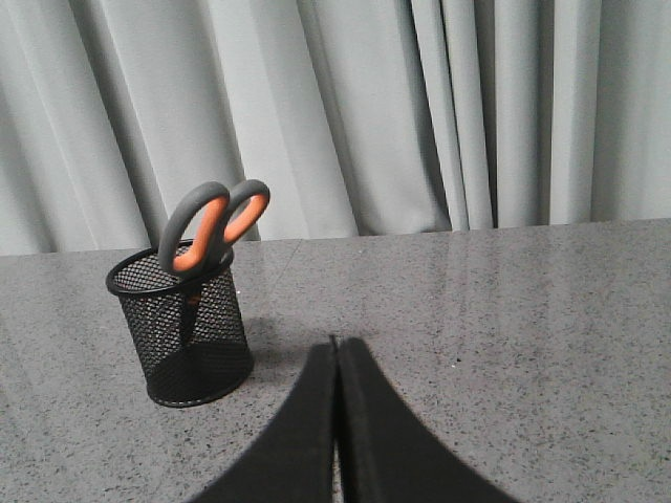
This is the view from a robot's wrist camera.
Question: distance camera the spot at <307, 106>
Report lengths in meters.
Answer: 0.591 meters.

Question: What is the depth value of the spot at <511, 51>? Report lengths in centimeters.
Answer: 53.2 centimeters.

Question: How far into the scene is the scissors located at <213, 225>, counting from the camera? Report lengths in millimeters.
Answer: 311 millimeters.

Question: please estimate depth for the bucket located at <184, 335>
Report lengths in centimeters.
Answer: 35.3 centimeters.

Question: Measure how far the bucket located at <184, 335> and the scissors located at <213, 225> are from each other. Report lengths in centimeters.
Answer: 9.1 centimeters.

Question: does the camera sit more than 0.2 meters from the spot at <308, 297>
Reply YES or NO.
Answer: YES.

